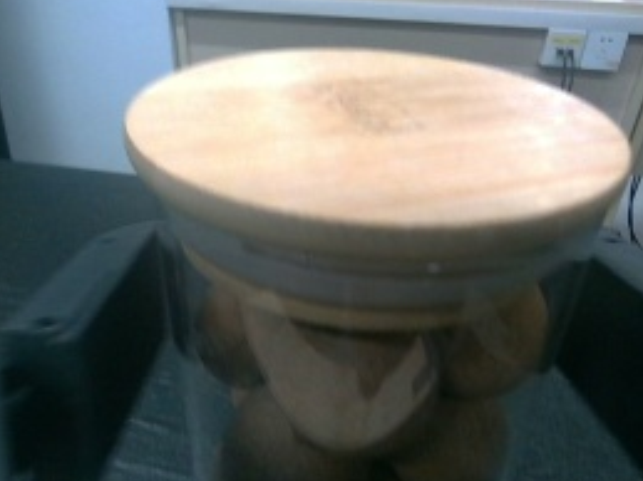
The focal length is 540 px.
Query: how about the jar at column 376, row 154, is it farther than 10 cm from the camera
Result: No
